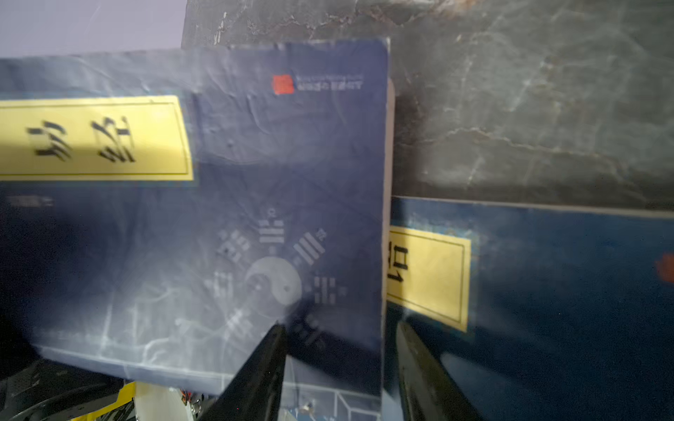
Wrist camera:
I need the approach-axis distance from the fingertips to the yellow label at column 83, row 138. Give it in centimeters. 4 centimeters
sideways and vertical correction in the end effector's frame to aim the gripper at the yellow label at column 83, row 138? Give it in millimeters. 103 millimeters left; 66 millimeters up
